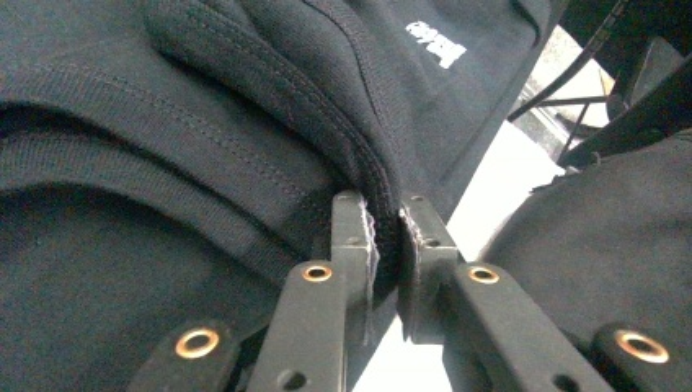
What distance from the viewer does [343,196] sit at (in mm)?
91

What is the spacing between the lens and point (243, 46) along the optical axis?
0.075 meters

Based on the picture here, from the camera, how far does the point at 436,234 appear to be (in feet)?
0.265

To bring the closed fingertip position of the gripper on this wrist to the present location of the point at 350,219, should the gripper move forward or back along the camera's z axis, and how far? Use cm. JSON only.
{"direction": "back", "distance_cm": 3.0}

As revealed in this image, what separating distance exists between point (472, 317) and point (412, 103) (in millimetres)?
89

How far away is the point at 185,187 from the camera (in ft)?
0.263

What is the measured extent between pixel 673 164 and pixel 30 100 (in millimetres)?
272

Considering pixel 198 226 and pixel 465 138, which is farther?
pixel 465 138

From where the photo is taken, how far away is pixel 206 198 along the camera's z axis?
3.20 inches

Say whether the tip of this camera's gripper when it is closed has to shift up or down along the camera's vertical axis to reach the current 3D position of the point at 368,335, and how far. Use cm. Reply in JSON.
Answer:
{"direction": "down", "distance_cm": 2.5}

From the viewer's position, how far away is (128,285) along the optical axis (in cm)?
8.4

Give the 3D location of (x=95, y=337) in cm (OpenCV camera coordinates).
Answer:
(-6.4, 3.6, 8.9)

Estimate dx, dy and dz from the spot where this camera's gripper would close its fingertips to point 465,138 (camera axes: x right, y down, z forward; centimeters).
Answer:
(4.1, -3.2, 3.6)

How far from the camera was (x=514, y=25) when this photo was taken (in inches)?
7.16

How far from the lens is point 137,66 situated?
0.082 m

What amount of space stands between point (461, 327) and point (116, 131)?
0.081 metres

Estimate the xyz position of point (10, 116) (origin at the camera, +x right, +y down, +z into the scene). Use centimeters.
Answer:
(-6.9, -1.6, 7.2)

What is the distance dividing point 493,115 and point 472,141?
0.025 metres

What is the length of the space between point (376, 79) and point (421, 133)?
0.049 meters

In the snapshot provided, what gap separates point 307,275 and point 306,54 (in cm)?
4.5

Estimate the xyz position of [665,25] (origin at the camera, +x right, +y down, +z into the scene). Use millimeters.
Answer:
(737, -395, 815)

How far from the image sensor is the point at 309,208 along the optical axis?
0.089 m

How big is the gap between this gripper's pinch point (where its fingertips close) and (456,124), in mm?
61

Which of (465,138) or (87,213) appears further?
(465,138)
